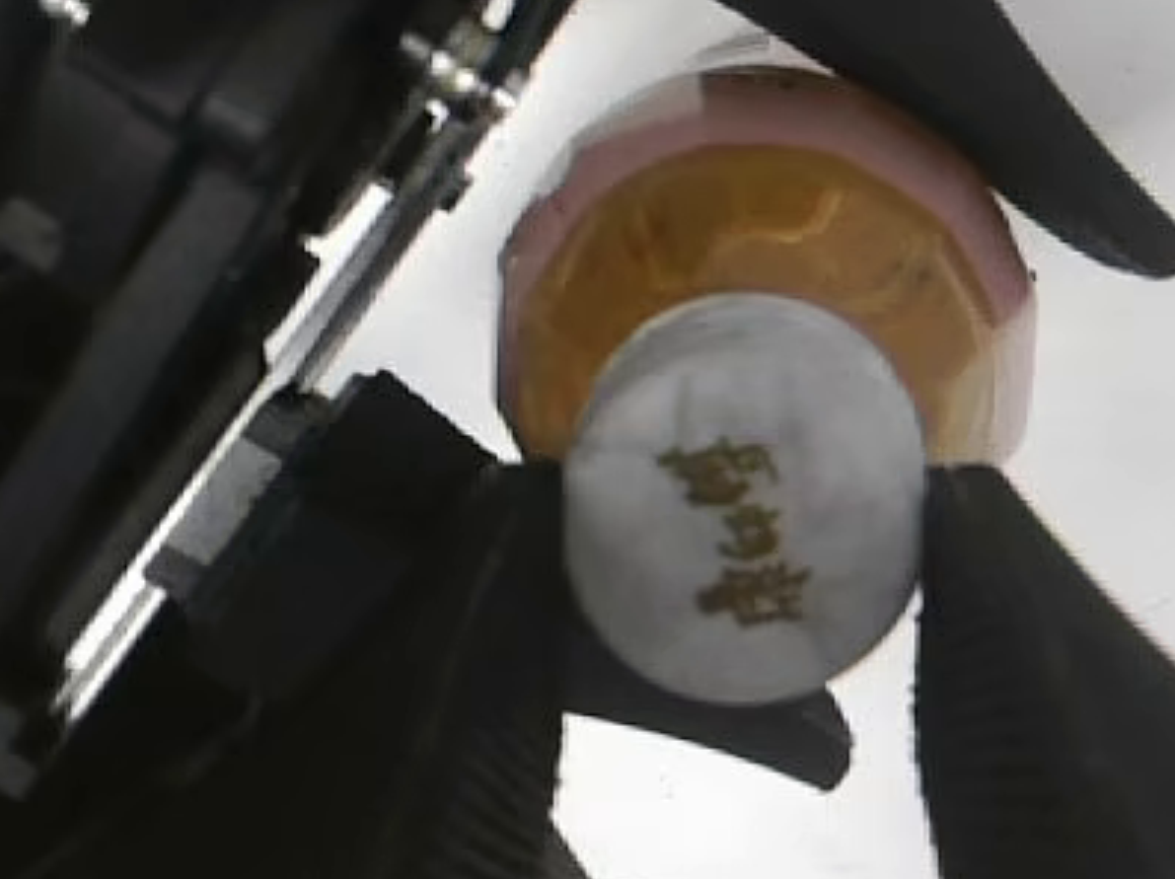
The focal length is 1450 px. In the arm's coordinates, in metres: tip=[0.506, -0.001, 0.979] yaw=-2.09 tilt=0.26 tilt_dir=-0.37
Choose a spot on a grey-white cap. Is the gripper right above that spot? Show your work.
Grey-white cap: pixel (744, 469)
Spot straight below the gripper: (747, 579)
Offset right in the image ~ 0.000 m
Offset up in the image ~ 0.013 m
Image right, in the arm's axes = (cos(yaw), sin(yaw)) = (cos(-2.09), sin(-2.09)) = (-0.496, -0.868)
Image up, in the arm's axes = (-sin(yaw), cos(yaw)) = (0.868, -0.496)
Move = offset right * image right + offset up * image up = 0.000 * (-0.496, -0.868) + 0.013 * (0.868, -0.496) = (0.011, -0.006) m
Goal = tip + move = (0.506, -0.001) + (0.011, -0.006) = (0.517, -0.007) m
Length of the move = sqrt(0.011**2 + (-0.006)**2) = 0.013 m
Lined up (within 0.02 m)? 0.013 < 0.02, so yes
